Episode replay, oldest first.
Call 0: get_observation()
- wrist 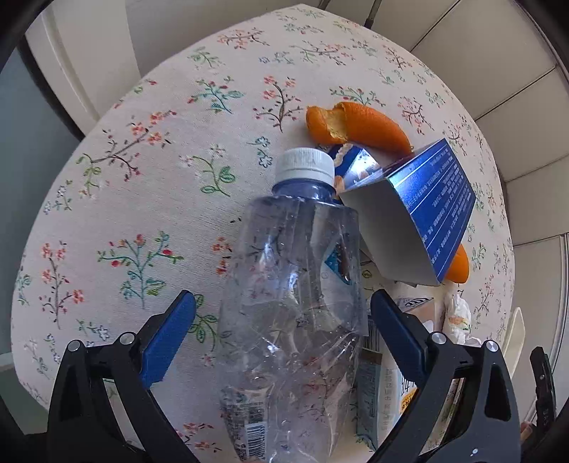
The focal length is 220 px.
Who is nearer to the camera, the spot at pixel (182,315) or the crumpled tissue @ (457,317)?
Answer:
the spot at pixel (182,315)
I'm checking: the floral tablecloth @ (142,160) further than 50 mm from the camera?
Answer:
yes
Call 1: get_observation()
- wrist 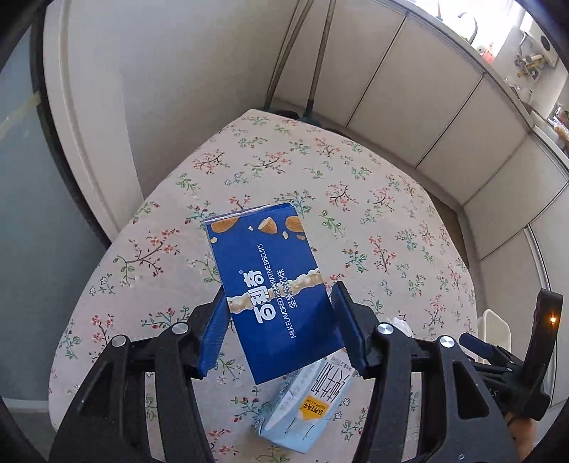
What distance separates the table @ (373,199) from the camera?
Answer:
349 mm
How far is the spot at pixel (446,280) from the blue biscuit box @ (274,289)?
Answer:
376 mm
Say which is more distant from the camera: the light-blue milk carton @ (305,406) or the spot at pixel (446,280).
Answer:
the spot at pixel (446,280)
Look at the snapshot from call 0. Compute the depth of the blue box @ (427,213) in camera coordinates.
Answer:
88 mm
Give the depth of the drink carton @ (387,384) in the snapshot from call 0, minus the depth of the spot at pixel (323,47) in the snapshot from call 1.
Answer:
-410 mm
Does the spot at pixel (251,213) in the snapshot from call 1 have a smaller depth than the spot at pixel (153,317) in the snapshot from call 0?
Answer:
no
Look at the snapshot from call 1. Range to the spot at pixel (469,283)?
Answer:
340 mm
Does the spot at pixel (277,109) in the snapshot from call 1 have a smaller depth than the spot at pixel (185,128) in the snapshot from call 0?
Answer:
no
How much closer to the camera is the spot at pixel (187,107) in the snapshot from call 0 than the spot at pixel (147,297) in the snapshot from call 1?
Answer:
53 mm
